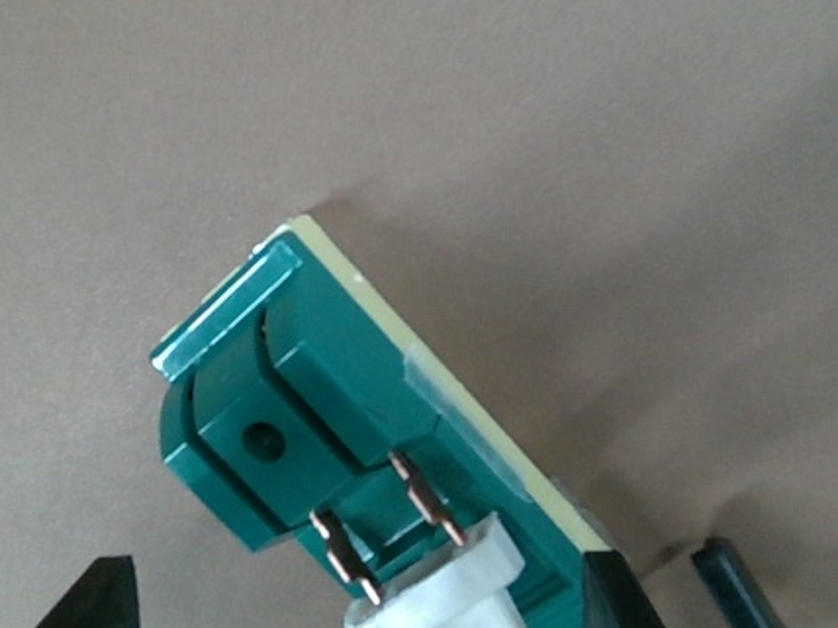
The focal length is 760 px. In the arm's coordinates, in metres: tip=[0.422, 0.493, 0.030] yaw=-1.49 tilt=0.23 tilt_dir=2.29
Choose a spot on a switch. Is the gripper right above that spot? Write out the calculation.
Switch: pixel (369, 486)
Where the gripper would land: (362, 566)
Error right in the picture ≈ 0.003 m
Error up in the picture ≈ 0.020 m
Picture right, in the arm's axes = (cos(yaw), sin(yaw)) = (cos(-1.49), sin(-1.49)) = (0.081, -0.997)
Picture up, in the arm's axes = (-sin(yaw), cos(yaw)) = (0.997, 0.081)
Move = error right × picture right + error up × picture up = 0.003 × (0.081, -0.997) + 0.020 × (0.997, 0.081) = (0.020, -0.001) m
New position = tip + move = (0.422, 0.493) + (0.020, -0.001) = (0.442, 0.492) m
Distance to move = √(0.020² + (-0.001)²) = 0.02002 m
Lined up (within 0.02 m)? 0.02002 ≥ 0.02, so no
